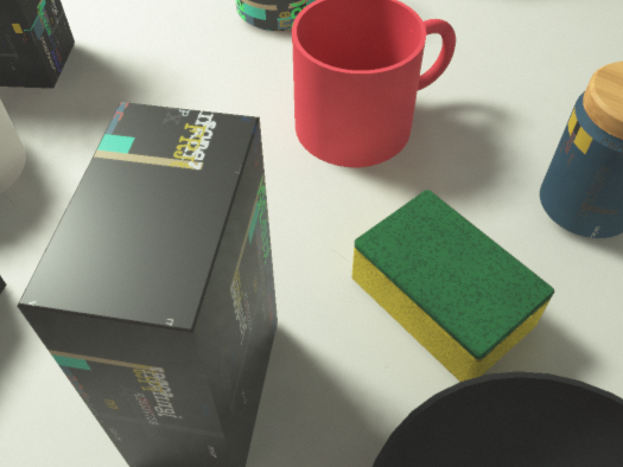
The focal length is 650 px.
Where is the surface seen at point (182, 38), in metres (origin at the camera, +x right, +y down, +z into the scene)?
(-0.112, -0.169, 0.559)

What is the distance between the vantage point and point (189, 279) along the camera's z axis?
0.213 meters

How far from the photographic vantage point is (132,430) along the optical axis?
289 mm

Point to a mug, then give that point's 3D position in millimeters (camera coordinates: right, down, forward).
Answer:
(361,101), at (32, -85, 417)

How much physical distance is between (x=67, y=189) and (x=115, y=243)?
10.25 inches

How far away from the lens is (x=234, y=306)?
0.849 feet

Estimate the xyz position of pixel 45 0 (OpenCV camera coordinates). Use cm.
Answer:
(-20.6, -18.0, 49.6)

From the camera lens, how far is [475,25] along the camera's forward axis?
1.861 ft

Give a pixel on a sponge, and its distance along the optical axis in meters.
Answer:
(449,285), 0.361 meters

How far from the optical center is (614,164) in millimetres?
371

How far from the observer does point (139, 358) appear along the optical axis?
224 millimetres

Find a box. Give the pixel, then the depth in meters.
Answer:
[165,289], 0.210 meters

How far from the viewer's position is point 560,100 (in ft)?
1.671

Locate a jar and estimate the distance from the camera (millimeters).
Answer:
[616, 147], 364 millimeters

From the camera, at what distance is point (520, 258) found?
420 millimetres

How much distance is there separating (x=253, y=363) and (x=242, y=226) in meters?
0.096

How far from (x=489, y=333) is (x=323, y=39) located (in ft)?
0.810
